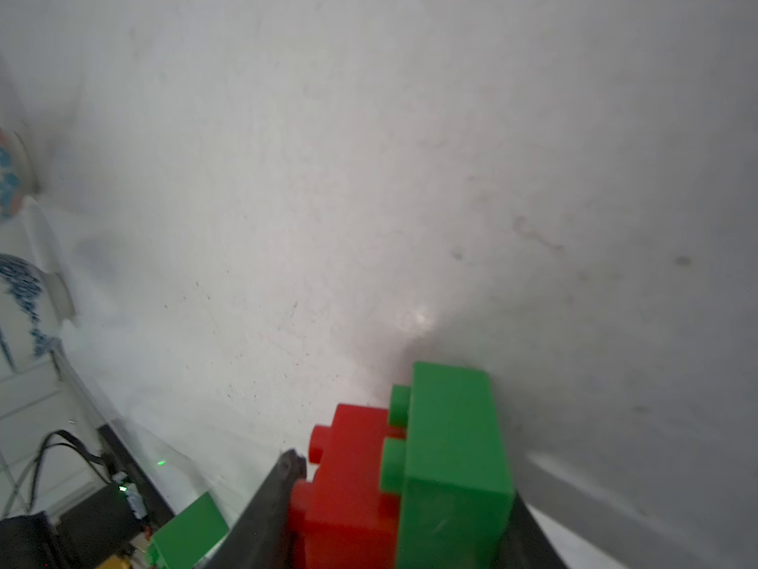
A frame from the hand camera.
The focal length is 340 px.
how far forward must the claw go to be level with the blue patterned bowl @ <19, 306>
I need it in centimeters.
21.4 centimeters
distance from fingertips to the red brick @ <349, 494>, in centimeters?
2.8 centimeters
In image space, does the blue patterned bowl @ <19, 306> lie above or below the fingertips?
above
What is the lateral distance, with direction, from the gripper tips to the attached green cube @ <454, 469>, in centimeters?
right: 1.2 centimeters
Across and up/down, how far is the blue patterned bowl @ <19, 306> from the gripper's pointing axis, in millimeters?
left: 357 millimeters, down: 85 millimeters
